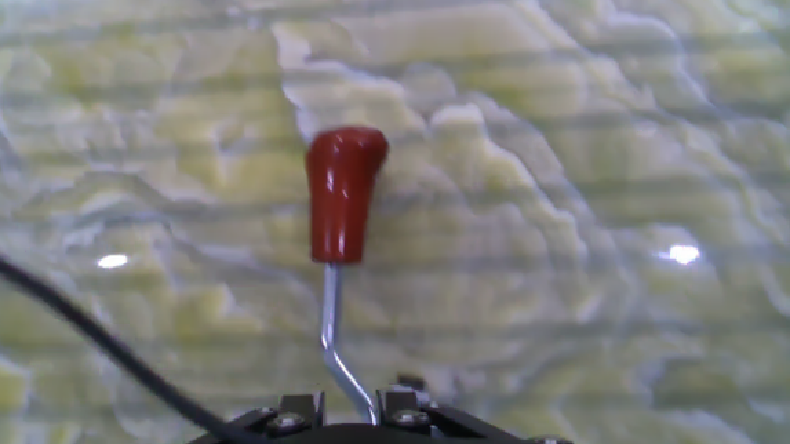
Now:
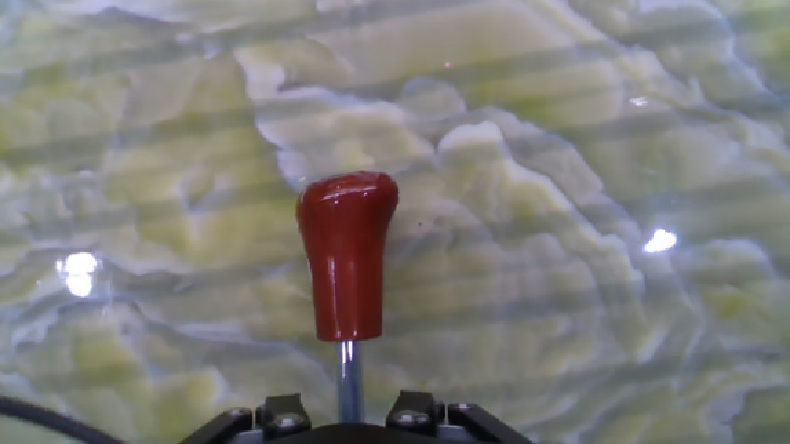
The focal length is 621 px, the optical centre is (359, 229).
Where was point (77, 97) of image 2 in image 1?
[142, 51]
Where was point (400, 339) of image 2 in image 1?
[380, 280]
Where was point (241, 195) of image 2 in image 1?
[264, 144]
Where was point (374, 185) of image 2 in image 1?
[368, 138]
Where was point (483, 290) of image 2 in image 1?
[453, 244]
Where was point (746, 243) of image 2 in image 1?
[679, 229]
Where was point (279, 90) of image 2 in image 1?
[304, 61]
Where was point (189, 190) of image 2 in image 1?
[222, 136]
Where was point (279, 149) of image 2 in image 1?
[299, 110]
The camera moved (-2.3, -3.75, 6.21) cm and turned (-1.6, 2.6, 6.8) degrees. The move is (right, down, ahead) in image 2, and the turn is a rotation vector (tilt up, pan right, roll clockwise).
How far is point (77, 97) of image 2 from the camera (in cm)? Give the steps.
Same point in image 1: (142, 51)
Lens distortion: small
Without the rotation = (142, 51) rotated by (1.6, -2.6, -6.8) degrees = (87, 58)
Parallax in y = 58 − 97 = -39 px
Pixels from centre = 58 − 229 = -171 px
Depth = (focal length × move down − pixels from centre × move ahead) ÷ parallax = (621 × (-3.75) − (-171) × 6.21) ÷ (-39) = (-2328.75 − (-1061.91)) ÷ (-39) = -1266.84 ÷ (-39) = 32.5 cm
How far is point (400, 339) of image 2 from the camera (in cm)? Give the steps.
Same point in image 1: (380, 280)
Lens distortion: small
Without the rotation = (380, 280) rotated by (1.6, -2.6, -6.8) degrees = (357, 261)
Parallax in y = 261 − 339 = -78 px
Pixels from centre = 261 − 229 = 32 px
Depth = (focal length × move down − pixels from centre × move ahead) ÷ parallax = (621 × (-3.75) − 32 × 6.21) ÷ (-78) = (-2328.75 − 198.72) ÷ (-78) = -2527.47 ÷ (-78) = 32.4 cm
